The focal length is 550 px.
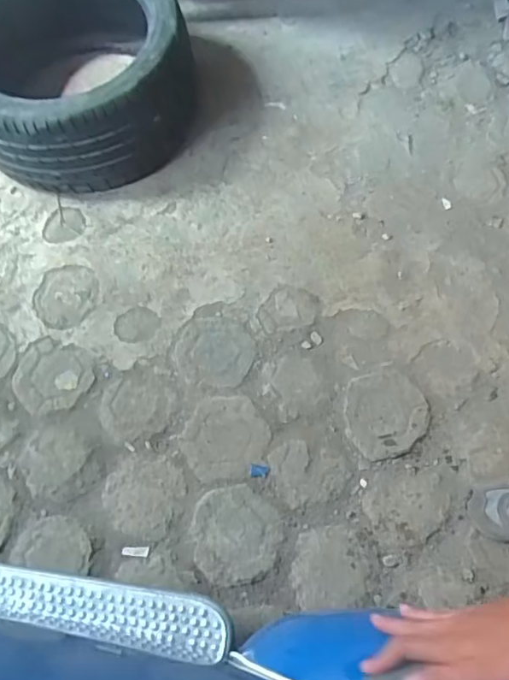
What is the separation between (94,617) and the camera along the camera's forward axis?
85.3 cm

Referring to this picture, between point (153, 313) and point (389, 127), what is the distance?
808 mm

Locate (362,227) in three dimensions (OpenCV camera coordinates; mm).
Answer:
(278, -286, 1402)

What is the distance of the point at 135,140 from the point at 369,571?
3.622ft

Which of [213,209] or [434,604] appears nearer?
[434,604]

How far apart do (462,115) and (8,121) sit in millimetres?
1131

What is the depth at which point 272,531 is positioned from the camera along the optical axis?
1.099 meters

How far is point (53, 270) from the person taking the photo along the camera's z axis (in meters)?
1.363

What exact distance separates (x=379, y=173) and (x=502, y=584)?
1.025 metres

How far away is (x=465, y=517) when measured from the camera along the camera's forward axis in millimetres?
1079

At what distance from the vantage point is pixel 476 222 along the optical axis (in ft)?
4.544

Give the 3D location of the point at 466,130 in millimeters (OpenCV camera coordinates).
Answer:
(574, -562, 1472)

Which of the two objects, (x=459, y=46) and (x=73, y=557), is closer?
(x=73, y=557)

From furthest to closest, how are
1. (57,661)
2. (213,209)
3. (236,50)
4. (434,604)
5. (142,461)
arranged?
(236,50), (213,209), (142,461), (434,604), (57,661)

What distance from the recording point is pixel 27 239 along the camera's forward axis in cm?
140.6

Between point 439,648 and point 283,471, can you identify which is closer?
point 439,648

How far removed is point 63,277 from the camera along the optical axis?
135.5cm

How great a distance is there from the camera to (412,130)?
1481 millimetres

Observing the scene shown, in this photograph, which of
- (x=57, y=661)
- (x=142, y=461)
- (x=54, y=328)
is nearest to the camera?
(x=57, y=661)

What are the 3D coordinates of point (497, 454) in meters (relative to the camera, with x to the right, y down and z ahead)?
(0.517, 0.244, 1.130)

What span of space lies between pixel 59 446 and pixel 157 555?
0.316 metres

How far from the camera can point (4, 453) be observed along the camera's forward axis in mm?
1182

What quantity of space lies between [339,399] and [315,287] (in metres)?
0.286
